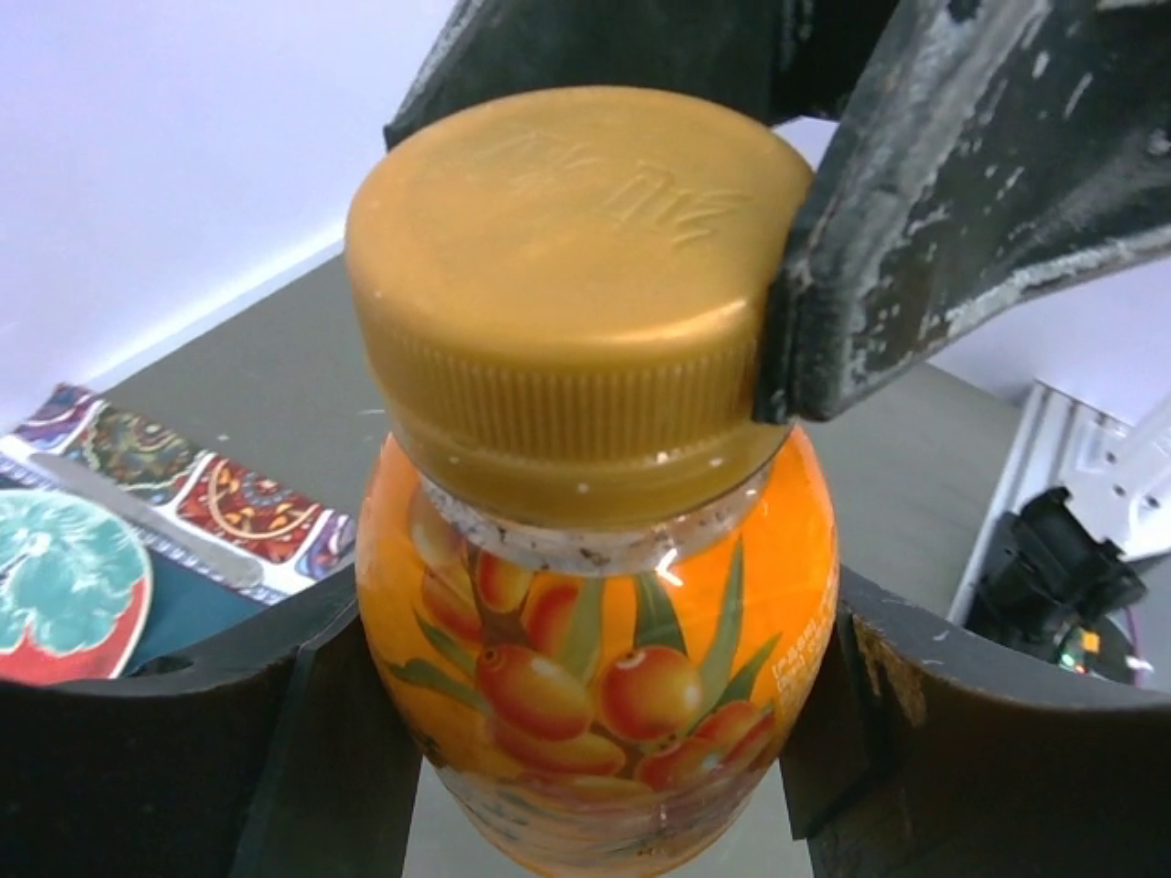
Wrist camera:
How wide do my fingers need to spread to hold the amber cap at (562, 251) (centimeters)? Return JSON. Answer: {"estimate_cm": 3.1}
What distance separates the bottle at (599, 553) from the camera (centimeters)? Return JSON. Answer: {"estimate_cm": 7.0}
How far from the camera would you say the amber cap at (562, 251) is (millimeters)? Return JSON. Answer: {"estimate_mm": 54}
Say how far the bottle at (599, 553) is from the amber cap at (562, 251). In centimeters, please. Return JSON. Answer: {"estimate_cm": 3.0}
